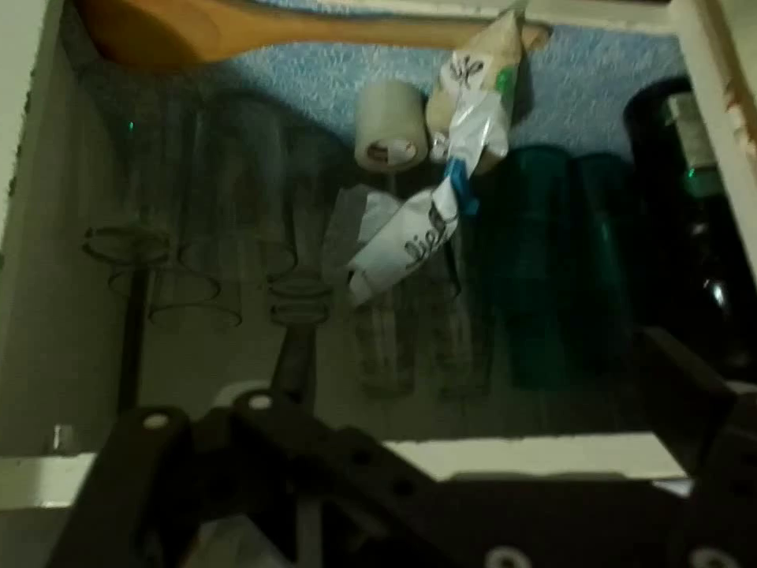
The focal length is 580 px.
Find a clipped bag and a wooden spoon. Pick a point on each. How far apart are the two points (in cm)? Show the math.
Clipped bag: pixel (469, 96), depth ≈ 39.9 cm
Wooden spoon: pixel (307, 32), depth ≈ 38.7 cm
Gap in the image plane ≈ 11.7 cm
Depth gap = 39.9 - 38.7 = 1.2 cm
Distance = √(gap in the image plane² + depth gap²) = √(11.7² + 1.2²) = 11.8 cm
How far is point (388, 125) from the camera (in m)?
0.438
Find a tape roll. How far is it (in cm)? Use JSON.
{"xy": [391, 126], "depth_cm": 43.7}
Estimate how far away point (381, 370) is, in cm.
57.0
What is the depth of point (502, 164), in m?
0.534
